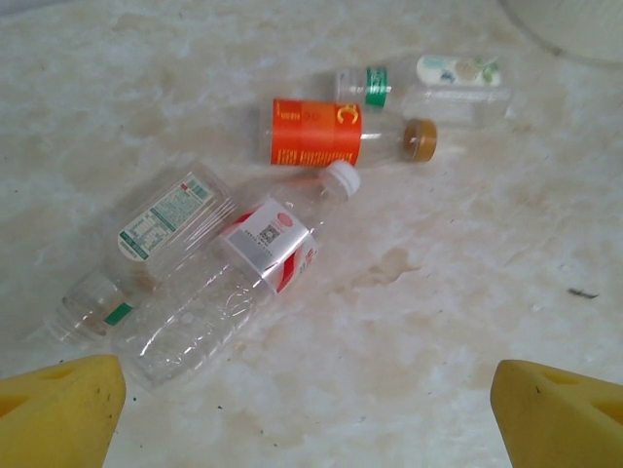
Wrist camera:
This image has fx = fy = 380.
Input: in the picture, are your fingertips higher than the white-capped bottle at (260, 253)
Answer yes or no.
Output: No.
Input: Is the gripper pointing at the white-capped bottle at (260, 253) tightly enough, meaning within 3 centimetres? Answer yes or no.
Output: no
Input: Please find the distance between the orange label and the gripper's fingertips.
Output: Around 25.5 centimetres, I'd say.
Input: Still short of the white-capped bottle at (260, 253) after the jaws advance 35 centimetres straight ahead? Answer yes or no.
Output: no
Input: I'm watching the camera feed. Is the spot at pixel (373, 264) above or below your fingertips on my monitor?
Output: The spot at pixel (373, 264) appears above the fingertips in the photo.
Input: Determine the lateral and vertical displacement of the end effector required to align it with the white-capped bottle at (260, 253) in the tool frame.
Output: The gripper should go 3.4 centimetres to the left and 5.8 centimetres down.
